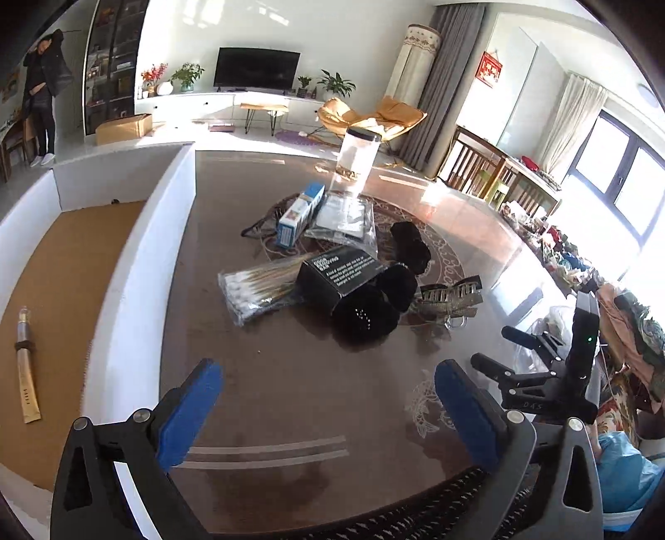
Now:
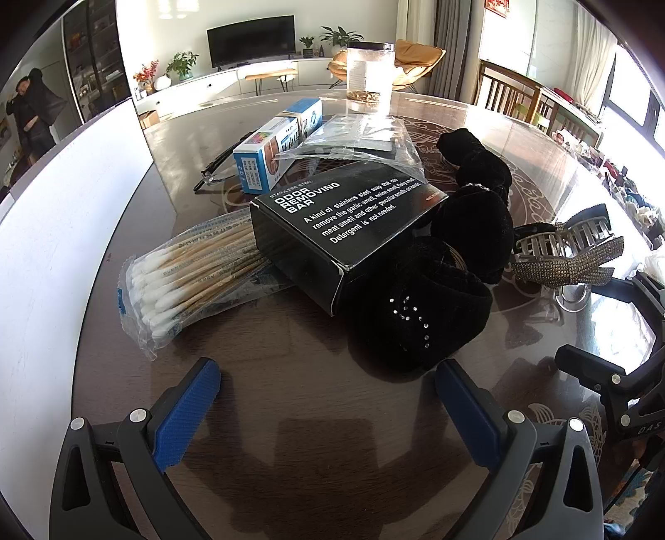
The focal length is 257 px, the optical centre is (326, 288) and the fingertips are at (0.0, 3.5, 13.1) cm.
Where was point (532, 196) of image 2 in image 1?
[449, 265]
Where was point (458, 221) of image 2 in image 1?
[390, 282]
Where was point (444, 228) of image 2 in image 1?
[383, 284]
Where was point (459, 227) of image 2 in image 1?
[391, 285]
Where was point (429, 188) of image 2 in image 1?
[378, 263]
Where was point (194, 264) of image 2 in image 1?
[265, 283]
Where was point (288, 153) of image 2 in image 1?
[310, 232]
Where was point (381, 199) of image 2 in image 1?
[355, 268]
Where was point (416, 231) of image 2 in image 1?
[369, 283]
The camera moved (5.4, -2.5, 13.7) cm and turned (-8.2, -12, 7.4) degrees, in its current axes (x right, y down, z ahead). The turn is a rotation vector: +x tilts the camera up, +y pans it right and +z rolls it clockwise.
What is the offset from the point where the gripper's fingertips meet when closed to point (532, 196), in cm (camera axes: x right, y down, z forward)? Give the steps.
In image 1: (449, 265)
Lens distortion: too large to triangulate
Depth ≈ 19.1 cm
Right of the camera ≈ 21.5 cm
Down from the camera ≈ -9.6 cm
Offset = (right, down, depth) - fingertips = (21.5, -9.6, 19.1) - (0.0, 3.5, 13.1) = (21.5, -13.1, 6.0) cm
Between the fingers? no
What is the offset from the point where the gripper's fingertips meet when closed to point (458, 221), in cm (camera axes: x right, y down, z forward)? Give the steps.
In image 1: (390, 282)
Lens distortion: too large to triangulate
Depth ≈ 11.3 cm
Right of the camera ≈ 6.6 cm
Down from the camera ≈ -3.4 cm
Offset = (right, down, depth) - fingertips = (6.6, -3.4, 11.3) - (0.0, 3.5, 13.1) = (6.6, -6.9, -1.8) cm
Between the fingers? no
